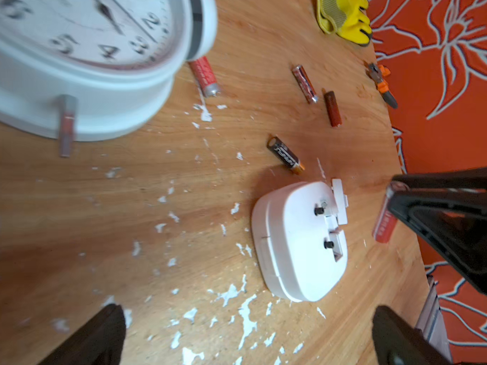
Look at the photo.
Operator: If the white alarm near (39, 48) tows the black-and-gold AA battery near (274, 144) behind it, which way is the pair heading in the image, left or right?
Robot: left
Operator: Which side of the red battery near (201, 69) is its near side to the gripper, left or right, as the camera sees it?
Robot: right
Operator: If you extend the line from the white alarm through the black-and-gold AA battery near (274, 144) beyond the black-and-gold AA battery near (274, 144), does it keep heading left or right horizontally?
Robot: right
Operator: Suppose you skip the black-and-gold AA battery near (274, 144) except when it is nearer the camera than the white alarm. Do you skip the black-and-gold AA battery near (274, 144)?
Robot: yes
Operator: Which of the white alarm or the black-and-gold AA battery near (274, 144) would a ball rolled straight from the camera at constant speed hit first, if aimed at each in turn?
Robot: the white alarm
